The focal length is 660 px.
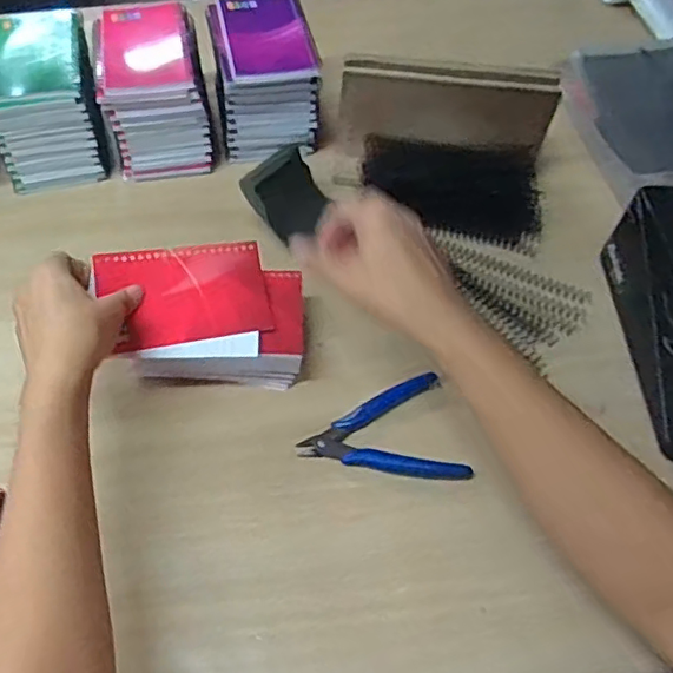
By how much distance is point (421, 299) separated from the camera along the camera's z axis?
43.9 cm

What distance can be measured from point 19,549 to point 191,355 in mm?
195

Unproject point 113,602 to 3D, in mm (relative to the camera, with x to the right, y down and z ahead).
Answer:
(-154, 181, 456)

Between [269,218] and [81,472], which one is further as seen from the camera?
[269,218]

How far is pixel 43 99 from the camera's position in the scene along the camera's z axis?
582 mm

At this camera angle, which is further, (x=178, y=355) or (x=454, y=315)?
(x=178, y=355)

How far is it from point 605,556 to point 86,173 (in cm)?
57.9

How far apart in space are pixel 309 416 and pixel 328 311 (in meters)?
0.107

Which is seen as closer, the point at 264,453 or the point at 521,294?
the point at 264,453

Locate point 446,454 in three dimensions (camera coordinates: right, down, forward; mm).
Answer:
(84, 91, 549)

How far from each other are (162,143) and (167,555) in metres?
0.401

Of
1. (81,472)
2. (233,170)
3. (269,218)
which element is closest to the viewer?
(81,472)

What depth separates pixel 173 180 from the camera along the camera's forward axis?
693 millimetres

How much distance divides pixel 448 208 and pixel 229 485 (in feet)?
1.144

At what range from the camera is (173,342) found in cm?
50.8

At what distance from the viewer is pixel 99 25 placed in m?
0.645

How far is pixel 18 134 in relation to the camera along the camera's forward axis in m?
0.604

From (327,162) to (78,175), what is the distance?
27.2 cm

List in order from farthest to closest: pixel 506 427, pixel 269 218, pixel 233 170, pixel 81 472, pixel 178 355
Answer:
pixel 233 170 → pixel 269 218 → pixel 178 355 → pixel 506 427 → pixel 81 472

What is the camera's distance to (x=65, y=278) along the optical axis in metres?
0.443

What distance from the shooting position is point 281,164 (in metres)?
0.617

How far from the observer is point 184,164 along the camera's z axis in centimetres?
68.5

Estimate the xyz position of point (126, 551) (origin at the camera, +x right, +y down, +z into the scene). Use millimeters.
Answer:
(-151, 151, 472)
